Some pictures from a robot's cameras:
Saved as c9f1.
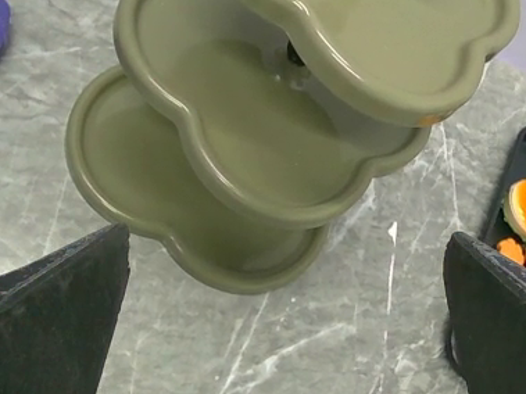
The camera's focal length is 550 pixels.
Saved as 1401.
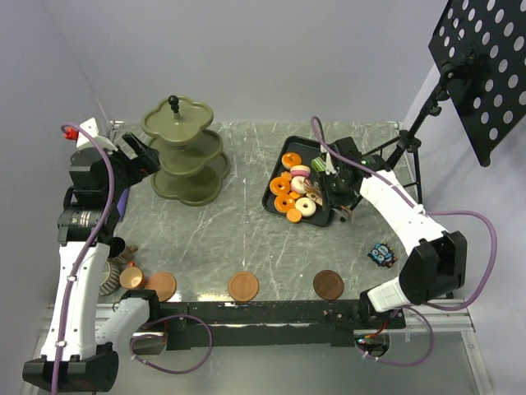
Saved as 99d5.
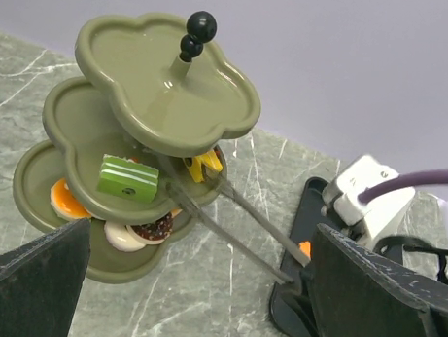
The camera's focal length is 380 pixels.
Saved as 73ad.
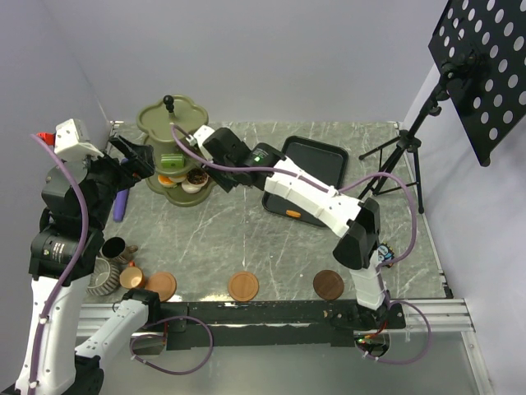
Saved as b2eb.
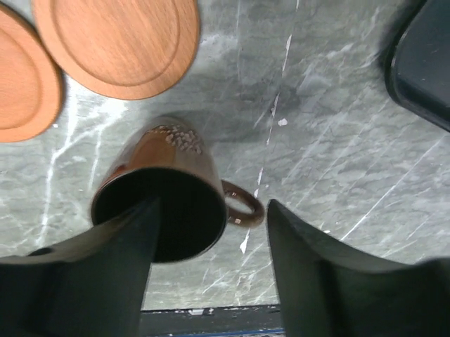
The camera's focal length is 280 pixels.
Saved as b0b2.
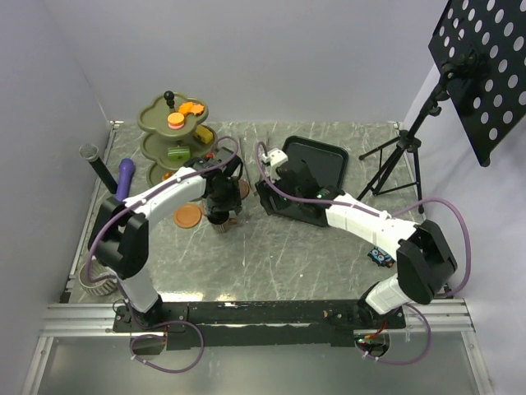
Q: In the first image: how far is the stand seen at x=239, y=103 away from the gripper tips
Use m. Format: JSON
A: {"answer_m": 0.232}
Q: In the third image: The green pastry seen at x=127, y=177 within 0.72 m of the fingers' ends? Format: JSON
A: {"answer": true}
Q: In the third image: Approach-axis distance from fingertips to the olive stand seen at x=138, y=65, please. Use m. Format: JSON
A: {"answer_m": 0.263}
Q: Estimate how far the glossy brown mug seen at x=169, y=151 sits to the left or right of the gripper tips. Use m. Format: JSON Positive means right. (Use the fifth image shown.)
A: {"right_m": -0.021}
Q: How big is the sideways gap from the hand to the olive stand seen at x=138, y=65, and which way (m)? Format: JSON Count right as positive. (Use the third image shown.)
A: {"right_m": -0.076}
